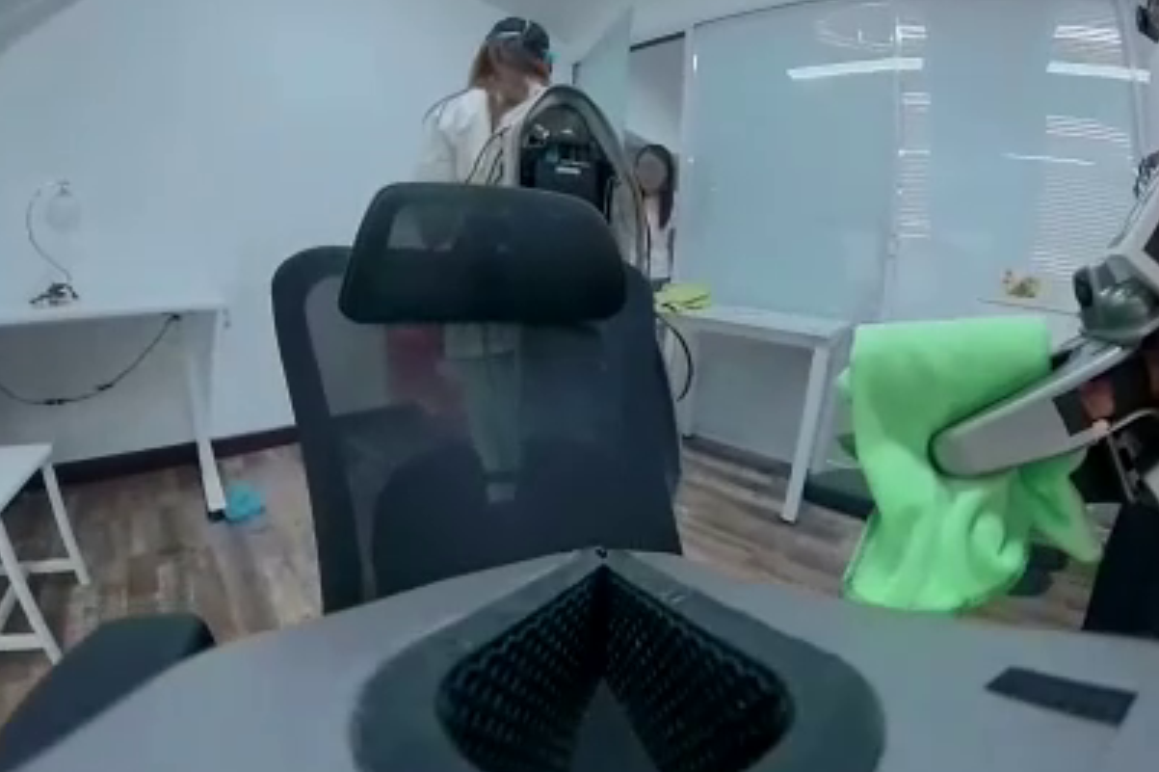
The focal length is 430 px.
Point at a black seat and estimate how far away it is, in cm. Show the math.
Position in the image: (475, 371)
Edges: (295, 410), (657, 347)
Apparent size = √((657 - 295)² + (410 - 347)²) = 367 px
Physical size ≈ 47.7 cm
Depth = focal length × physical size / apparent size = 430 × 47.7 / 367 = 55.9 cm
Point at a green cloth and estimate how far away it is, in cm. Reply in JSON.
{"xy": [906, 380], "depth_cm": 19.1}
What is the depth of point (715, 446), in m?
2.299
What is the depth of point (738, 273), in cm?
222.5
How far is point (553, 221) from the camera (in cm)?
55.3
